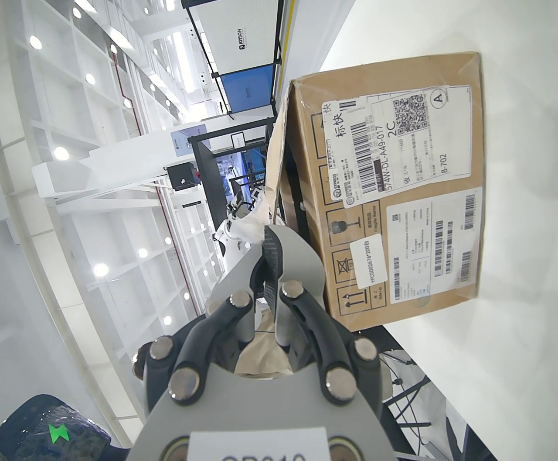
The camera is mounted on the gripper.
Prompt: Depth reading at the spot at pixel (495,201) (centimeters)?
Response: ~17.7 centimeters

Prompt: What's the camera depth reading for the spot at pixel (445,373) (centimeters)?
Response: ~28.9 centimeters

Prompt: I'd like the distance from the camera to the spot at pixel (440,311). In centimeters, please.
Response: ~28.0 centimeters

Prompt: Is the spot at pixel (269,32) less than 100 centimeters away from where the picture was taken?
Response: no

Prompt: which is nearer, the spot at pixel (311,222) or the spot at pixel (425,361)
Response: the spot at pixel (311,222)

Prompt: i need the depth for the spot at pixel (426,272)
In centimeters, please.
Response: ~20.3 centimeters

